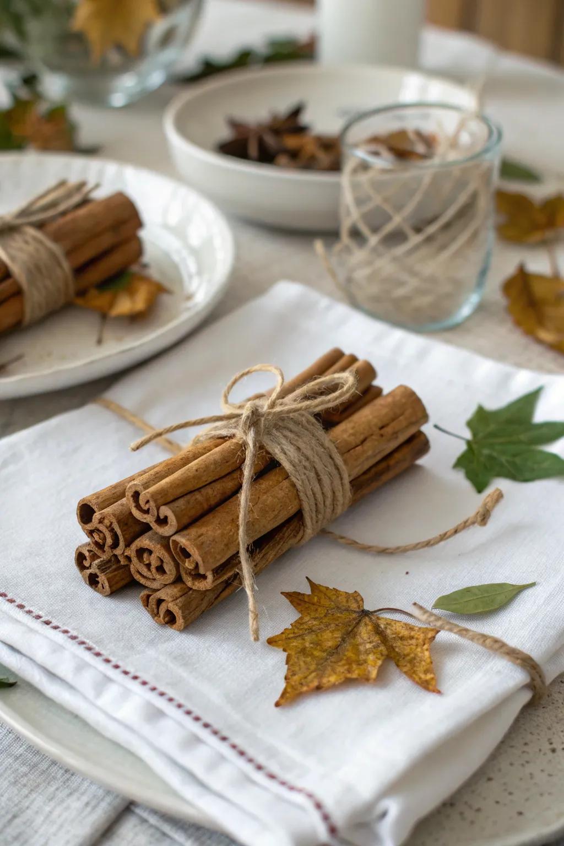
Which lies at the greater depth: the white ceramic bowl or the cinnamon stick near [273, 543]? Tell me briefly. Probably the white ceramic bowl.
Which lies at the greater depth: the glass jar near [417, 213] or the cinnamon stick bundle near [204, 500]? Tell me briefly. Probably the glass jar.
Which lies at the greater depth: the point at [96, 10] or the point at [453, 522]? Tell me briefly. Probably the point at [96, 10].
Which lies at the greater depth: the star anise pod near [262, 136] or the point at [184, 714]? Tell me briefly. Probably the star anise pod near [262, 136].
Using depth, how far is the cinnamon stick bundle near [204, 500] from the white ceramic bowl near [281, 95]? Tell me briefly. 35.2 cm
The cinnamon stick near [273, 543] from the star anise pod near [262, 136], distance? Tell me briefly. Approximately 26.6 cm.
What's the distance to the point at [265, 97] from the camera position? Tell me briefly. Roughly 69.6 cm from the viewpoint.
